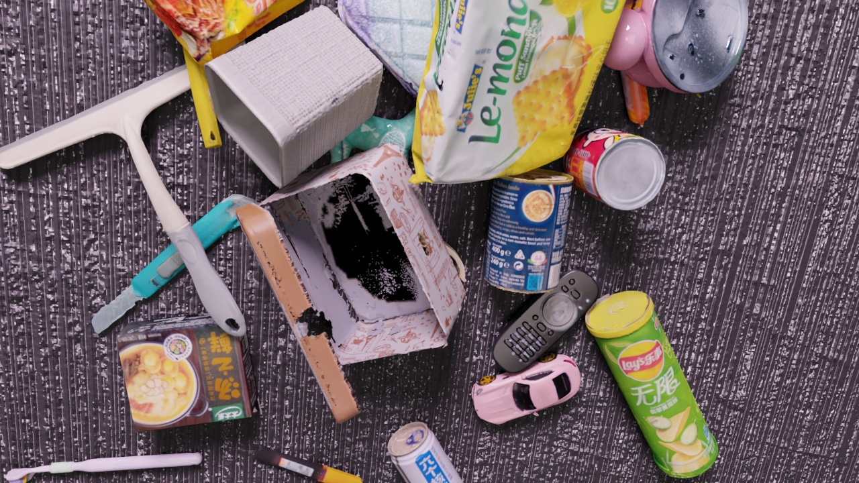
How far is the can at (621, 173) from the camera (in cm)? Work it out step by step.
Edges: (564, 167), (666, 167)
True span across the view ≈ 9.6 cm
Span in pixels = 666 - 564 = 102 px
Focal length ≈ 620 px
Distance = focal length · true span / span in pixels = 620 · 9.6 / 102 = 58.4 cm
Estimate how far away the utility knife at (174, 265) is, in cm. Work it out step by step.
Edges: (92, 323), (250, 198)
True span across the view ≈ 19.5 cm
Span in pixels = √((250 - 92)² + (323 - 198)²) = 201 px
Distance = focal length · true span / span in pixels = 620 · 19.5 / 201 = 60.1 cm
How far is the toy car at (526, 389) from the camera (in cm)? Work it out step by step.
Edges: (473, 407), (581, 374)
True span across the view ≈ 12.3 cm
Span in pixels = √((581 - 473)² + (407 - 374)²) = 113 px
Distance = focal length · true span / span in pixels = 620 · 12.3 / 113 = 67.5 cm
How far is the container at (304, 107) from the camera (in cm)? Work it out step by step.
Edges: (230, 135), (354, 33)
True span across the view ≈ 13.3 cm
Span in pixels = √((354 - 230)² + (135 - 33)²) = 161 px
Distance = focal length · true span / span in pixels = 620 · 13.3 / 161 = 51.2 cm
